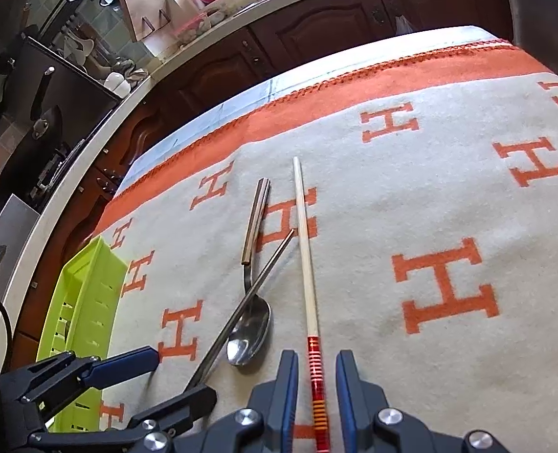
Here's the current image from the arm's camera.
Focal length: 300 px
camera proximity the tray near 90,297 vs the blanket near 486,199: The blanket.
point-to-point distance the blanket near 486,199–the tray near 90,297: 32.4 cm.
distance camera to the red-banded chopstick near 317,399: 11.8 cm.
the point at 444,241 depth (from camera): 13.7 cm.
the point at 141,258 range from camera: 29.0 cm.
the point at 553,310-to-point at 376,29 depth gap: 58.9 cm.
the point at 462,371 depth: 9.6 cm.
